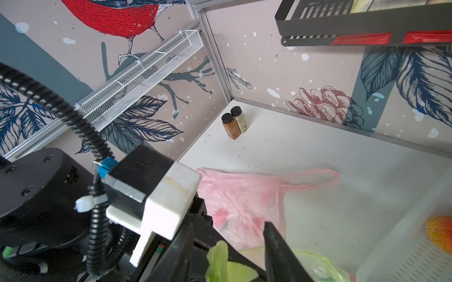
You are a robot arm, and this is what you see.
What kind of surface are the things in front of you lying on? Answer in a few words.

A flat white surface

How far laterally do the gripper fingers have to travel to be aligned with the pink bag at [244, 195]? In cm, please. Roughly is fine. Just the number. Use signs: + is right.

6

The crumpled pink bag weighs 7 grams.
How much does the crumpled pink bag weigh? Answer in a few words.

7 grams

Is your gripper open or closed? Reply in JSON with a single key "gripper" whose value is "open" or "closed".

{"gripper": "open"}

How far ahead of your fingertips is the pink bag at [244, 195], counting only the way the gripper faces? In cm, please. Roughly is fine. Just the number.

33

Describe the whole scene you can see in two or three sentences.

A white surface sits in a corner against walls patterned with leaves and flowers, with a crumpled pink bag and two small dark bottles or jars on it. A white rack and a dark rack are mounted higher up, and a pale bin with something orange in it is at the right. Black robot parts and a ribbed cable fill the left side, with dark gripper fingers near a yellow-green item at the bottom.

